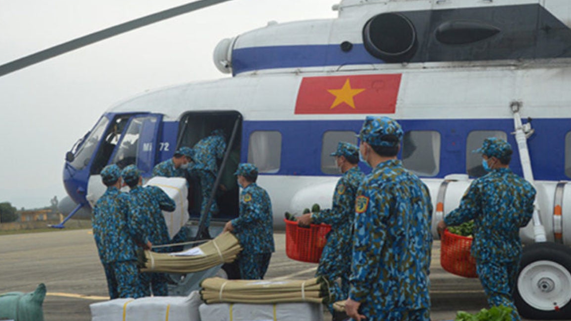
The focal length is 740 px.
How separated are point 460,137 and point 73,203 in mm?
6235

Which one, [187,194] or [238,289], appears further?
[187,194]

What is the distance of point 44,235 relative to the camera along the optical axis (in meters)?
46.4

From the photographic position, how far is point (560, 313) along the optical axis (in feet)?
27.1

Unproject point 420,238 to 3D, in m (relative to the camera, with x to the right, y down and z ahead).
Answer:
(0.81, 0.47, 4.47)

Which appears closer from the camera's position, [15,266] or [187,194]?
[187,194]

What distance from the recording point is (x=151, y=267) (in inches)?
313

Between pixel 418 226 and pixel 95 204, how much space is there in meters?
4.84

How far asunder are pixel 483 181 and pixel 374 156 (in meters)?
2.22

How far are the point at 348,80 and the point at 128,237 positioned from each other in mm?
3787

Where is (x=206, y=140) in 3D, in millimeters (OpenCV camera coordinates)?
(-1105, -276, 10416)

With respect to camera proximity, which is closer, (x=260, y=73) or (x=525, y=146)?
(x=525, y=146)

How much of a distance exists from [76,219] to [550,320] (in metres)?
7.55

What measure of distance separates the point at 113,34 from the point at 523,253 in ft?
16.5

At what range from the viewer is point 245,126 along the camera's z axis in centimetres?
1041

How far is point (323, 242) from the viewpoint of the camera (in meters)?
8.09

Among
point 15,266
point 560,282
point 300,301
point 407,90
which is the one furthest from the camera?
point 15,266

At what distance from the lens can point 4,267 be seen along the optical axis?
20.2 meters

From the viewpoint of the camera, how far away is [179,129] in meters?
10.8

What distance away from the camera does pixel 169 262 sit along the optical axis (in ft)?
26.3

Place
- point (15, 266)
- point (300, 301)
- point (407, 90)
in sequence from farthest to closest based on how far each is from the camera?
point (15, 266)
point (407, 90)
point (300, 301)

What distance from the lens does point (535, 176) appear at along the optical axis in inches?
356

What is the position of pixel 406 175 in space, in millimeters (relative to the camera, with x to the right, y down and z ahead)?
(735, 93, 4502)
